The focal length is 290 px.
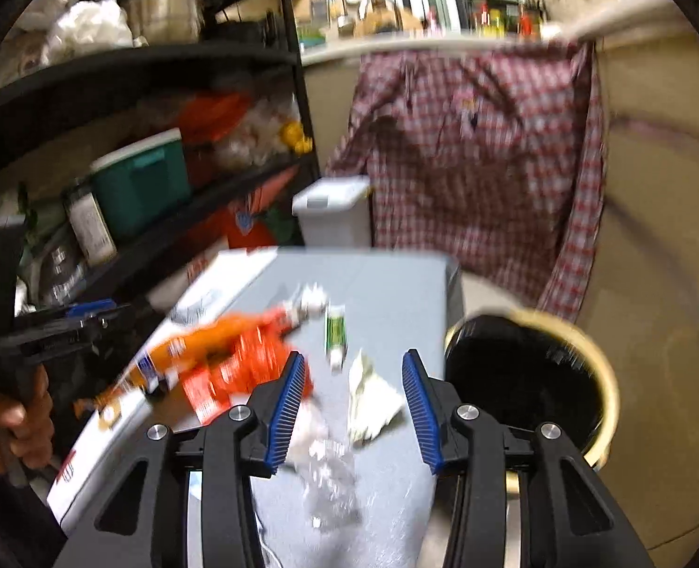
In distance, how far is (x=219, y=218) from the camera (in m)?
0.68

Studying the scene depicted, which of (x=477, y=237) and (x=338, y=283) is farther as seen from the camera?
(x=477, y=237)

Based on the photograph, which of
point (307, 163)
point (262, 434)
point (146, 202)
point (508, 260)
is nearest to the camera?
point (262, 434)

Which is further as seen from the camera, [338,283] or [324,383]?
[338,283]

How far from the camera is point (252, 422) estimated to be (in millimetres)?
72

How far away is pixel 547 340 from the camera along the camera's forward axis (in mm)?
358

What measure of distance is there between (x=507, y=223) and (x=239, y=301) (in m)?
0.75

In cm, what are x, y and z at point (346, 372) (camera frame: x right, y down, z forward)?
(-0.4, 10.5, 33.0)

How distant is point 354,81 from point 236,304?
772 millimetres

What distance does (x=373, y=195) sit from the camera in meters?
0.92

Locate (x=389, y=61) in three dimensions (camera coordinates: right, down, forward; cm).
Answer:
(12.1, -68.6, 68.4)

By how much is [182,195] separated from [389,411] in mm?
560

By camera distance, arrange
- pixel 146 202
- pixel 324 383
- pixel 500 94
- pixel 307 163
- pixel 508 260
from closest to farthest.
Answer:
pixel 324 383, pixel 146 202, pixel 500 94, pixel 508 260, pixel 307 163

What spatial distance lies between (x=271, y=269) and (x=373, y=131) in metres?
0.57

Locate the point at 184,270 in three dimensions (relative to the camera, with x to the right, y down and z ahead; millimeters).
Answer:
(-362, -32, 556)

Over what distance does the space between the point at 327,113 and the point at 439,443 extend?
1.01 metres

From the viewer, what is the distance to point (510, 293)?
2.732 ft

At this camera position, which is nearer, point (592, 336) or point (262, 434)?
point (262, 434)

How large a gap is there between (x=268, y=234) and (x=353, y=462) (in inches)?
30.63

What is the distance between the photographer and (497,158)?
0.62m

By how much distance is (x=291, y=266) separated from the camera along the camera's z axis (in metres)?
0.56

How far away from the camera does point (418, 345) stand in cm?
34.8

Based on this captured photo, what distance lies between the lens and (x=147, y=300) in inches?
19.20
